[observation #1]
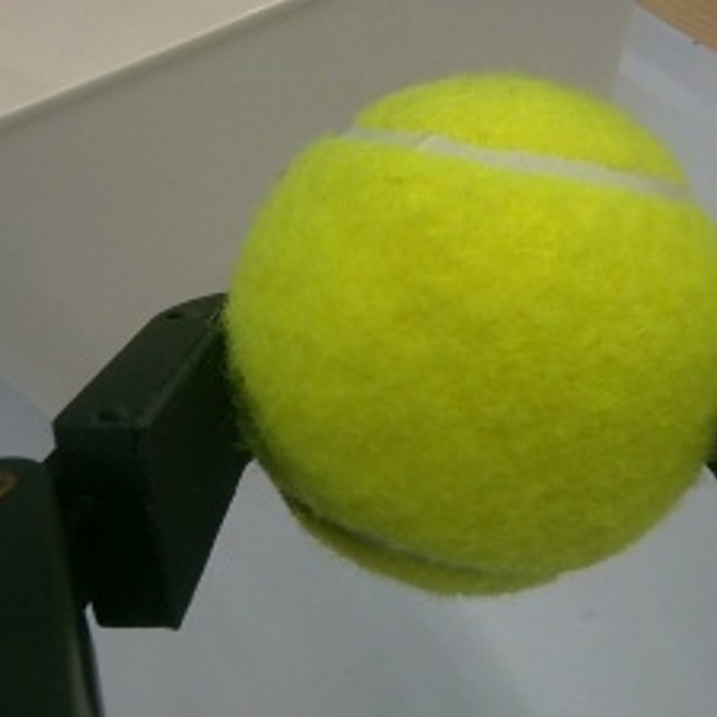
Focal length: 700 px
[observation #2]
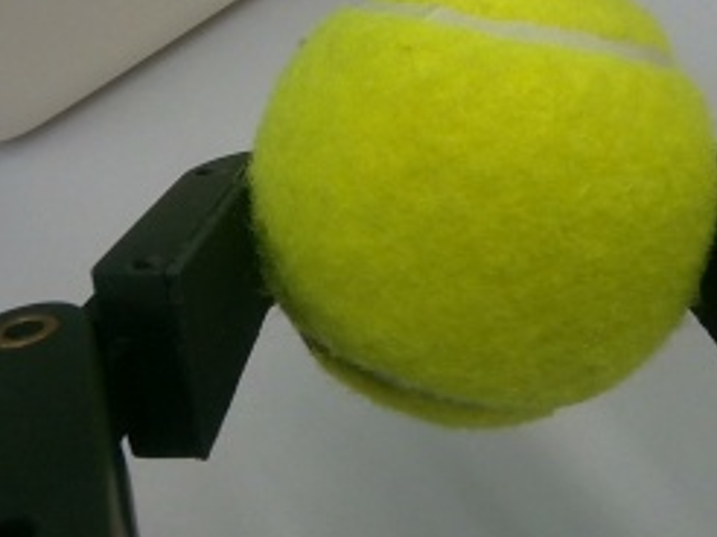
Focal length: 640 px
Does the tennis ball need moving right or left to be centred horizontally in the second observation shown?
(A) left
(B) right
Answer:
A
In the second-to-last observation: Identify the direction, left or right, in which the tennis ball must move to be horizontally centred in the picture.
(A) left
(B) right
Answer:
A
